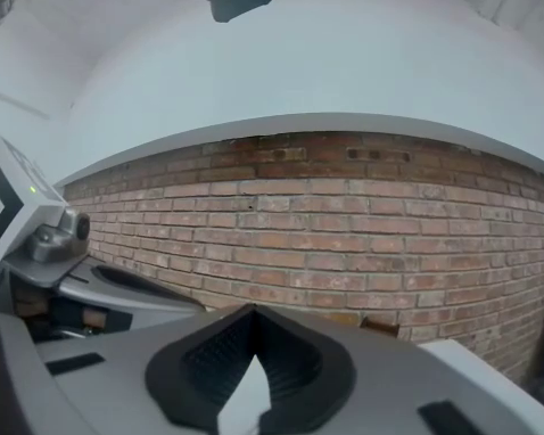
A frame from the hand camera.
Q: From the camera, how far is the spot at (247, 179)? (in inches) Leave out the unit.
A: 23.0
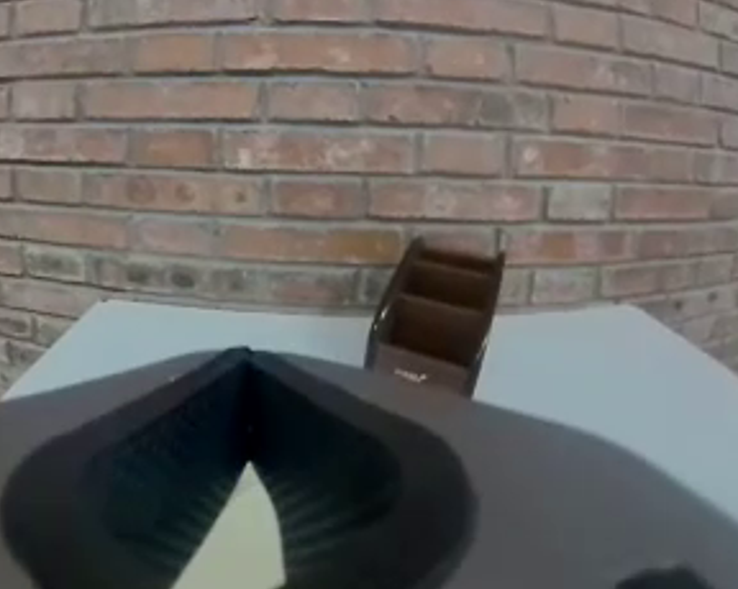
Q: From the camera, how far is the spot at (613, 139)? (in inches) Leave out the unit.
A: 19.4
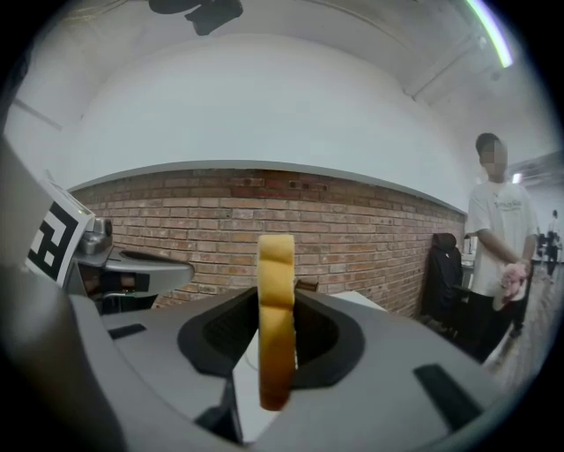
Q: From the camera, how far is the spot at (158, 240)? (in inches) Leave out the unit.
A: 23.6
